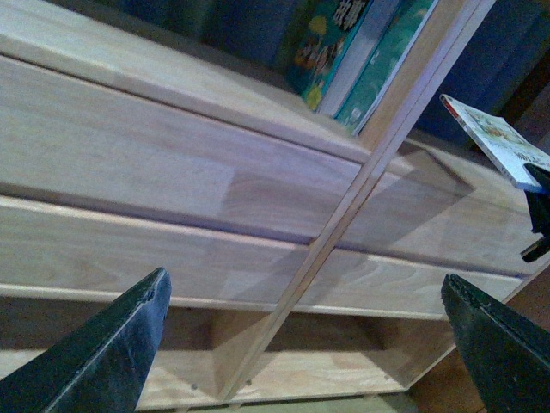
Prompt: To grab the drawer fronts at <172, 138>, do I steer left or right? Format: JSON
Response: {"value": "left"}

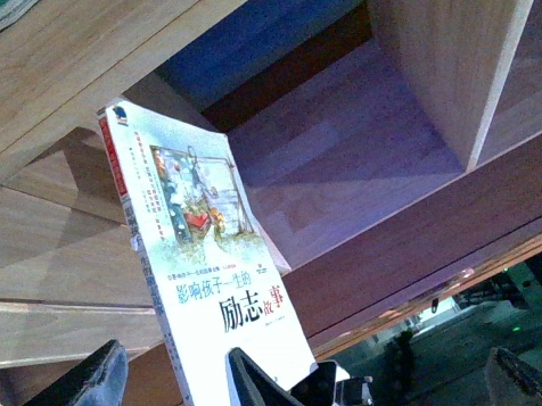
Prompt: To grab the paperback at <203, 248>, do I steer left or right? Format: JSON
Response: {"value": "left"}

